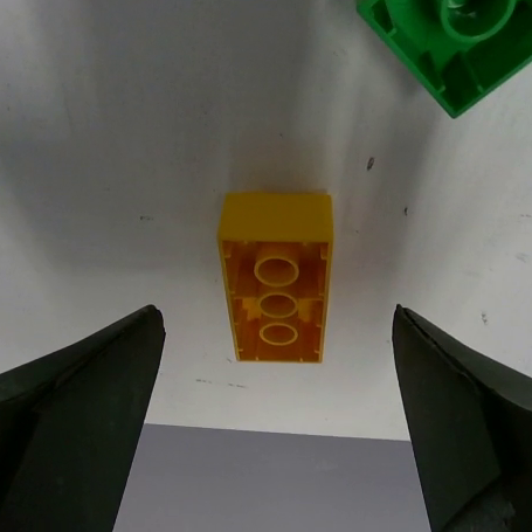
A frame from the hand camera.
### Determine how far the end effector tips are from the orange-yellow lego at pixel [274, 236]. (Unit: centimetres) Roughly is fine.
That's about 3 cm.

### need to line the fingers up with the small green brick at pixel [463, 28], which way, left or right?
From what I can see, right.

